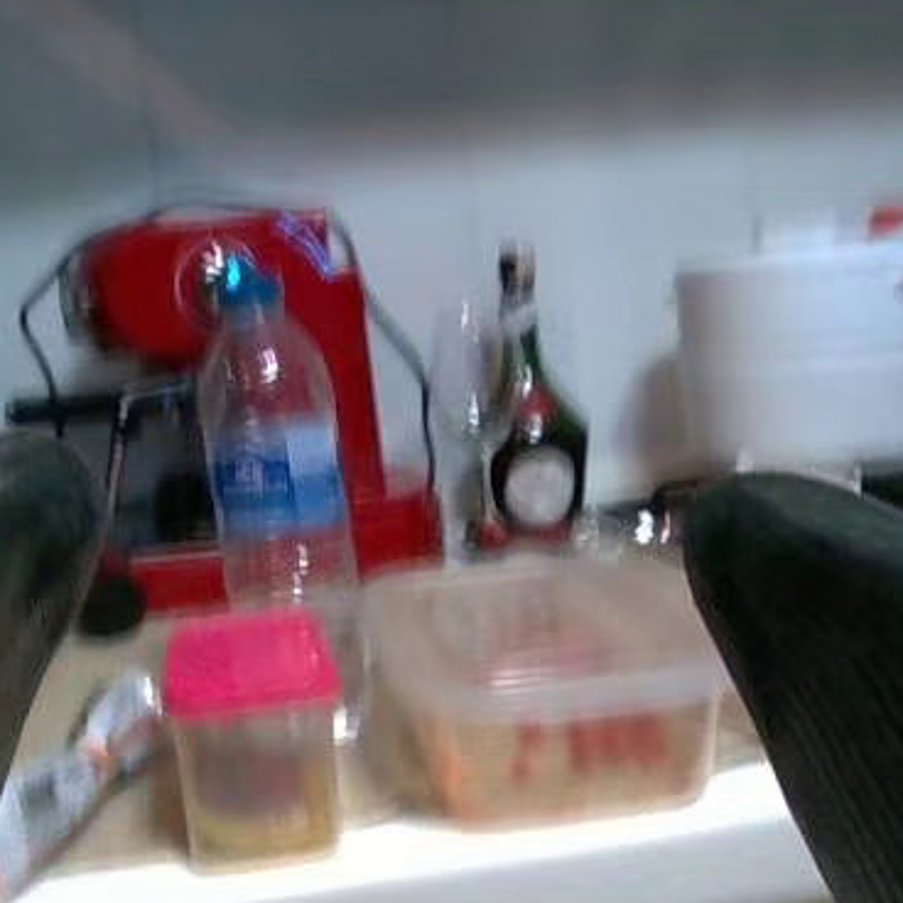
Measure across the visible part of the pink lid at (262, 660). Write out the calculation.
Physical size ≈ 6.4 cm
Endpoints: (165, 673), (330, 652)
Size in the image = √((330 − 165)² + (673 − 652)²) = 166 px
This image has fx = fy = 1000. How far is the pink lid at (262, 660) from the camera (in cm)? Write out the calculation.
Distance from the camera = focal length × physical size ÷ size in the image = 1000 × 6.4 ÷ 166 = 38.6 cm
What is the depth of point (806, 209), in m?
0.91
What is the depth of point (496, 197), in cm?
86.8
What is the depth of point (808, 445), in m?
0.74
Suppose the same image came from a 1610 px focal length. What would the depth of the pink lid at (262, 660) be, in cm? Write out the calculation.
Distance from the camera = focal length × physical size ÷ size in the image = 1610 × 6.4 ÷ 166 = 62.1 cm
